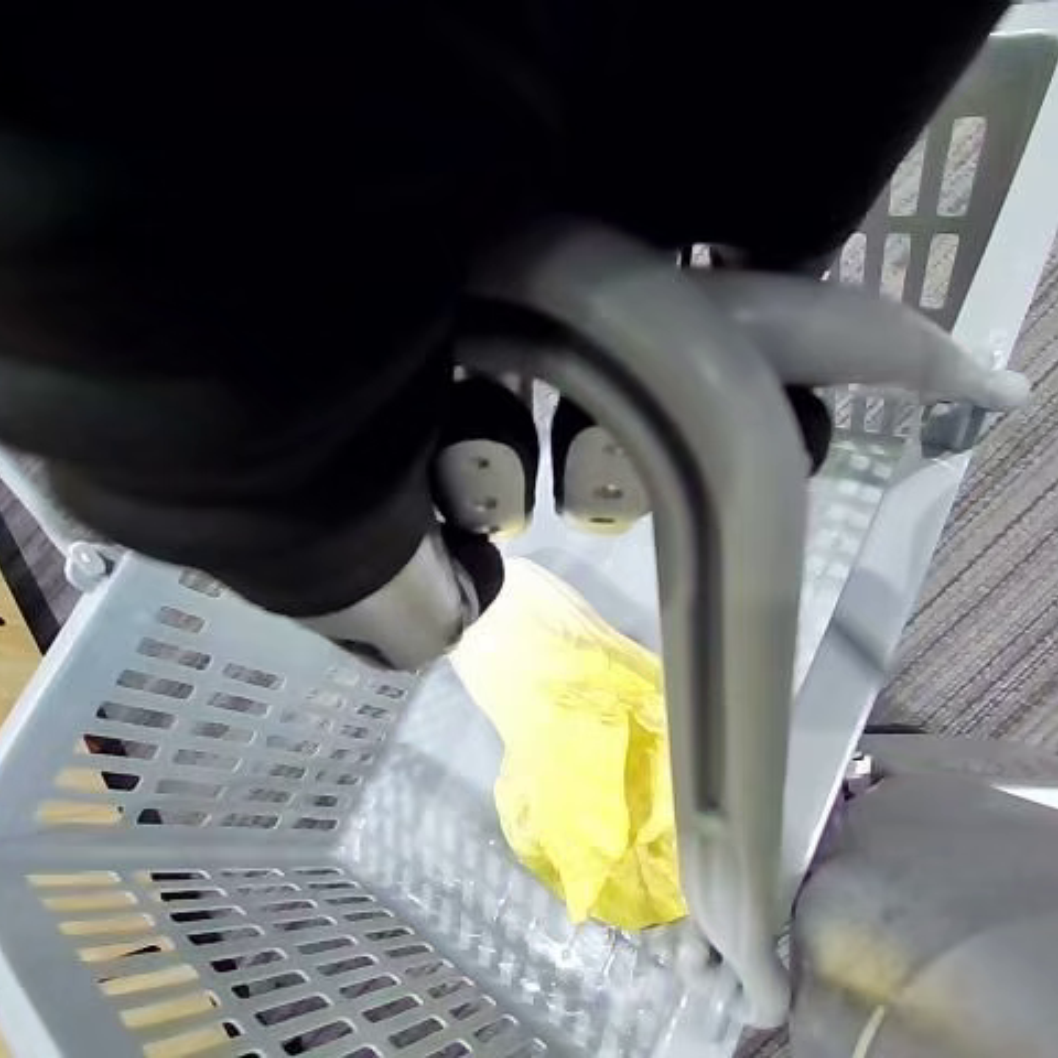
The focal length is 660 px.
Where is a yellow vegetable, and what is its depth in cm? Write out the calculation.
Position in the image: (571, 693)
Endpoints: (525, 560), (635, 928)
Span in the image = sqrt((635 - 525)^2 + (928 - 560)^2) = 384 px
True span ≈ 17.6 cm
Depth = focal length * true span / span in the image = 660 * 17.6 / 384 = 30.3 cm
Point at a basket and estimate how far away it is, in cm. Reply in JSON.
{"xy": [223, 843], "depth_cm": 32.1}
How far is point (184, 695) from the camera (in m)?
0.296
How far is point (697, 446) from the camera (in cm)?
5.9
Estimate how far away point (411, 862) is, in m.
0.359
